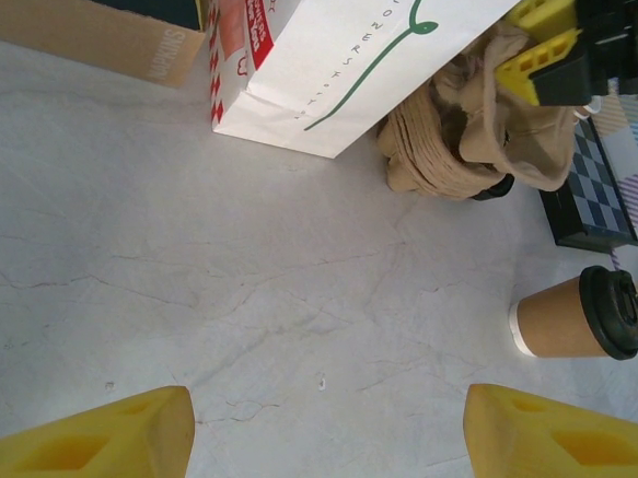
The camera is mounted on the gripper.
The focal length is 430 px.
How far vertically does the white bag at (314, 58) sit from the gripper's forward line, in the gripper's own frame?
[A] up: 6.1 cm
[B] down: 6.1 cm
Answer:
[A] up: 6.1 cm
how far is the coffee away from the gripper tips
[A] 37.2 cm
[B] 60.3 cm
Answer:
[A] 37.2 cm
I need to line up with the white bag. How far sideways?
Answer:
left: 0.6 cm
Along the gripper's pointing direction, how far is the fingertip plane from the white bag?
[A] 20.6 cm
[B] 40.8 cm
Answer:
[A] 20.6 cm
